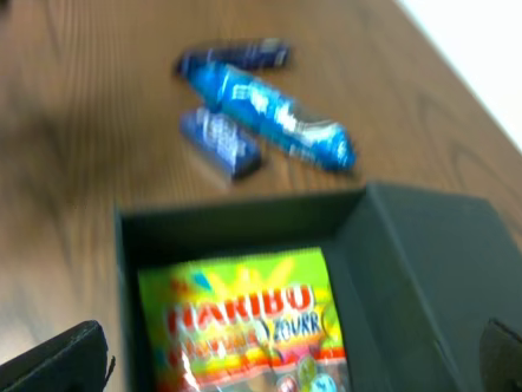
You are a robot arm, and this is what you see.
[request] Which direction, left or right, aligns the end effector with the Haribo packet?
Options: left | right
[reply] left
[request] Along the line the hand is pointing, how far ahead of the fingertips does the Haribo packet lie?
Options: 42.1 centimetres | 14.9 centimetres | 25.1 centimetres | 8.9 centimetres
[reply] 14.9 centimetres
